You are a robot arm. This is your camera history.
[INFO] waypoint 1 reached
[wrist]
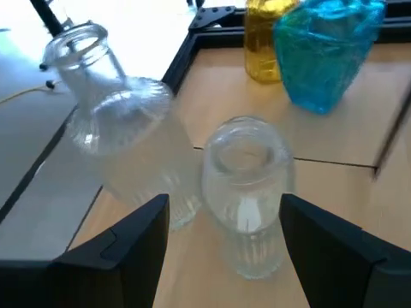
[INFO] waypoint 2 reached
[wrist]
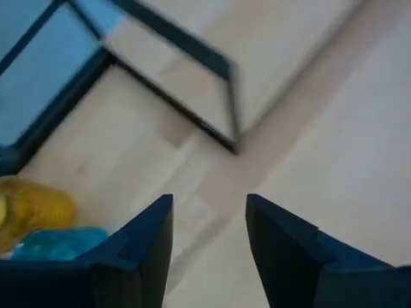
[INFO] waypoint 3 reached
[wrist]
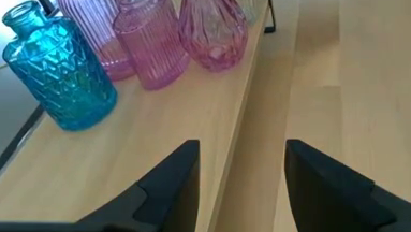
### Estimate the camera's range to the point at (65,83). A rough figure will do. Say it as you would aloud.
Two hundred eighty-one millimetres

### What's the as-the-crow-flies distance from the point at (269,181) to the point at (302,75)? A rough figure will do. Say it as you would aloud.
One hundred twenty-six millimetres

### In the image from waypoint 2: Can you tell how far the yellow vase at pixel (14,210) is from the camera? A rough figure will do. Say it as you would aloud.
Two hundred thirty-two millimetres

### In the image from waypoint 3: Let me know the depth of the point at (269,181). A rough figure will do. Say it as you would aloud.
Two hundred seventy-eight millimetres

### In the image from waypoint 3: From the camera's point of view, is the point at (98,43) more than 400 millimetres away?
Nope

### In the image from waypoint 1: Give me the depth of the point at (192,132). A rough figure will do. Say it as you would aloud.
Three hundred one millimetres

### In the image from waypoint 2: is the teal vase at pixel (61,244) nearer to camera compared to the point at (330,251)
Nope

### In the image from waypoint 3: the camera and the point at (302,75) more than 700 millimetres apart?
Nope

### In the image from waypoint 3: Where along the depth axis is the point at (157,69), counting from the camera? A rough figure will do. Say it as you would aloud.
Three hundred fifteen millimetres

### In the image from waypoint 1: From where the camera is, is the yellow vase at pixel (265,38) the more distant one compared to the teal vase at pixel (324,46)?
Yep

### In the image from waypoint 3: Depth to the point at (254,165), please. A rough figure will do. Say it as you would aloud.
Two hundred ninety-two millimetres

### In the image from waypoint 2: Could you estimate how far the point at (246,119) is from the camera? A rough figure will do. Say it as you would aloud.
Two hundred sixty-two millimetres

